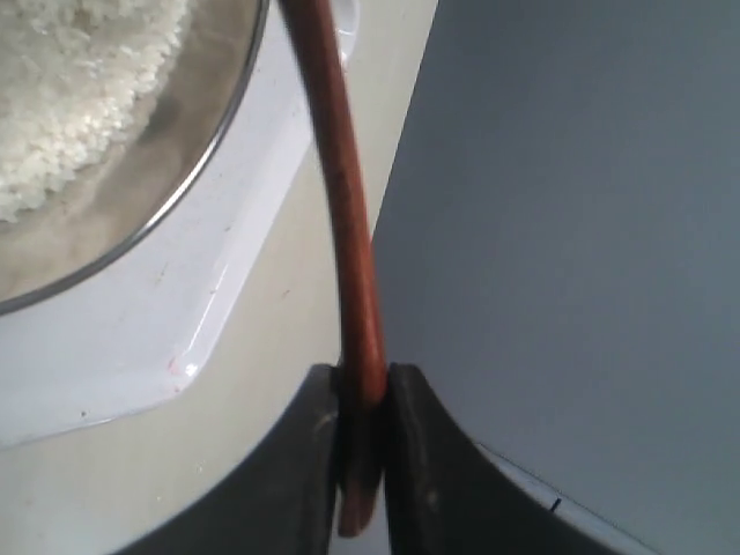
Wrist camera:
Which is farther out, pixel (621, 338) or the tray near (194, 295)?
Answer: Pixel (621, 338)
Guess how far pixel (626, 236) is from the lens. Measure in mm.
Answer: 775 millimetres
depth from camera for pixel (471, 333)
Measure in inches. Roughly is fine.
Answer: 38 inches
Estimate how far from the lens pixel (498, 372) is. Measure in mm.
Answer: 971 millimetres
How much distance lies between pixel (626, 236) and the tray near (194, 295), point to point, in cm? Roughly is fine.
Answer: 64 centimetres
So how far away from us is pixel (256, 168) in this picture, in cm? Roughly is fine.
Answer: 33 centimetres
